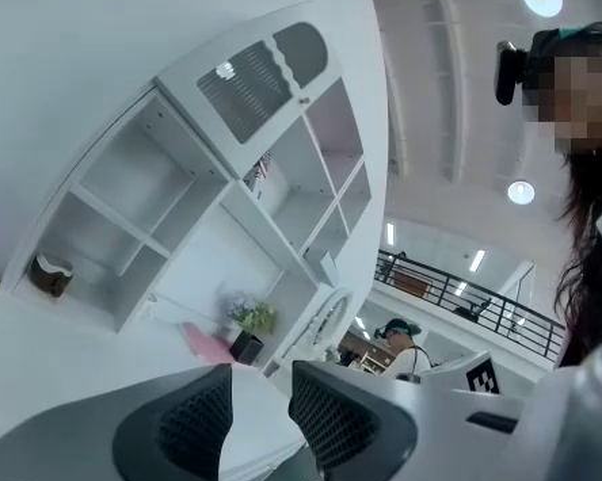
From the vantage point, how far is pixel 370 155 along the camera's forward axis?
1.677 m

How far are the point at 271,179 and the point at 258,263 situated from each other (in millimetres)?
410

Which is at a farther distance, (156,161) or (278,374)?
(278,374)

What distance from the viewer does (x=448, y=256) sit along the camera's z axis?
5399 mm

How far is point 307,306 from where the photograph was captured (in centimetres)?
99.8

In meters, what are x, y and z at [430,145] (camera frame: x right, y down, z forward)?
(3.247, -2.370, 4.722)

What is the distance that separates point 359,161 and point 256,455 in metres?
1.185

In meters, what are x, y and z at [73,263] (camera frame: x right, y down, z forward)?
(-0.642, 0.044, 0.365)

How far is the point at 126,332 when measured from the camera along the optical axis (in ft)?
1.235

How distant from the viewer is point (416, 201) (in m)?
5.833

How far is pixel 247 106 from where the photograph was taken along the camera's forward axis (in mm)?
469

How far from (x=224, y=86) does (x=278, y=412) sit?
0.990 meters

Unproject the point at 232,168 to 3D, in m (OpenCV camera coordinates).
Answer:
(-0.162, -0.182, 0.479)

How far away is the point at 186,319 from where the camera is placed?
719 millimetres

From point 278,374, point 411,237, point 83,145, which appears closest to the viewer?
point 83,145

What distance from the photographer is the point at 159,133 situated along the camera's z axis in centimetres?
44.5

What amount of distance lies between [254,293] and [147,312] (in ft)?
1.936

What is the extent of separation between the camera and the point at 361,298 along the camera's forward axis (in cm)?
258.1

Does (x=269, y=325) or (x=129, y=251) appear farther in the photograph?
(x=269, y=325)

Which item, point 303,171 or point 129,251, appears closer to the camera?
point 129,251

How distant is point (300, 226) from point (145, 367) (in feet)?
2.443

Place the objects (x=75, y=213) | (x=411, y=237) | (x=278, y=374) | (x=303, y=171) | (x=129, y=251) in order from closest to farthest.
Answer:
(x=75, y=213) → (x=129, y=251) → (x=303, y=171) → (x=278, y=374) → (x=411, y=237)

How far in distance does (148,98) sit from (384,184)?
2.184m
